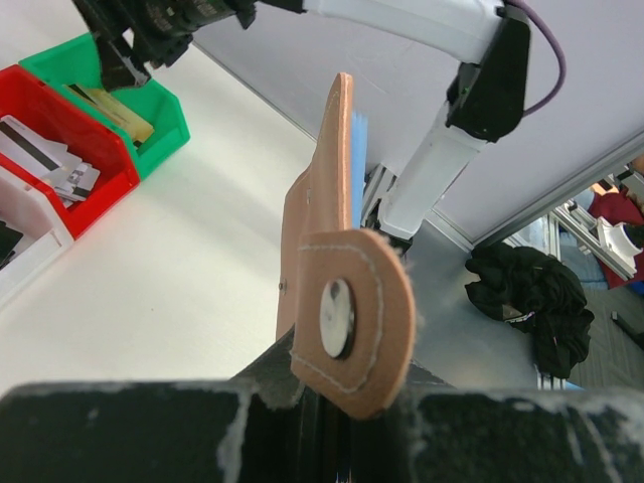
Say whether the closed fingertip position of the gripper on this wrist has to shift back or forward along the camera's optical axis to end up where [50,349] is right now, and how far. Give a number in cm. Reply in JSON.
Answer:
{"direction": "forward", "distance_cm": 31.1}

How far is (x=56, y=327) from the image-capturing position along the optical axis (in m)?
0.473

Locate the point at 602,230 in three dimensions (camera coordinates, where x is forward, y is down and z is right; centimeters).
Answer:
(136.3, -3.5, 91.1)

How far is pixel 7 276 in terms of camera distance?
0.438 metres

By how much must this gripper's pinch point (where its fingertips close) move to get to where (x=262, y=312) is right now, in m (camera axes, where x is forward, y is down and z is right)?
(0.463, 0.080, -0.088)

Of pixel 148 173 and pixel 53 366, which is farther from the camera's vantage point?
pixel 148 173

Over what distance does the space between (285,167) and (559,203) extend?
545 millimetres

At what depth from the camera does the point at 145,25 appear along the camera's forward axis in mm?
454

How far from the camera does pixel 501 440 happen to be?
3.1 centimetres

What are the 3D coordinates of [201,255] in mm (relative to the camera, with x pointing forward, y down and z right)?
(607, 19, -165)

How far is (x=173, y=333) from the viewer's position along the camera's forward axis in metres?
0.533

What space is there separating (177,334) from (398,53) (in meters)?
0.603

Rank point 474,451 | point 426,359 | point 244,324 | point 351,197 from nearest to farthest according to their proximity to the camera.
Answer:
1. point 474,451
2. point 351,197
3. point 244,324
4. point 426,359

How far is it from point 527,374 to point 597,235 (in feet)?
2.484

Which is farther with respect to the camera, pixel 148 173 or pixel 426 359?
pixel 426 359

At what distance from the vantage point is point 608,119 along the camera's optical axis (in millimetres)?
720

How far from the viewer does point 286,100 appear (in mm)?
890

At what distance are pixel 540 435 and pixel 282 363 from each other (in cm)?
6.1

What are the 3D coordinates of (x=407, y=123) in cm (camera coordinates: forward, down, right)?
(86.4, -23.7, 17.0)

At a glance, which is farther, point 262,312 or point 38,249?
point 262,312

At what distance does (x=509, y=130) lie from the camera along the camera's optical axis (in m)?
0.448

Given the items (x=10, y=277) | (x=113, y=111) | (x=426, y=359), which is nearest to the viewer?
(x=10, y=277)

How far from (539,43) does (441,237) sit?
1.351 ft

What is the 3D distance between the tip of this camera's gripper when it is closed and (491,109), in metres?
0.368

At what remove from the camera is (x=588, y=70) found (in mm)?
685

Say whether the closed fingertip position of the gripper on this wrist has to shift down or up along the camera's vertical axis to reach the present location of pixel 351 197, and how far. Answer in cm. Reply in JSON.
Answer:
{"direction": "up", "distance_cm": 2.9}

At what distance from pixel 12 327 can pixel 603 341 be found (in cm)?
331.2
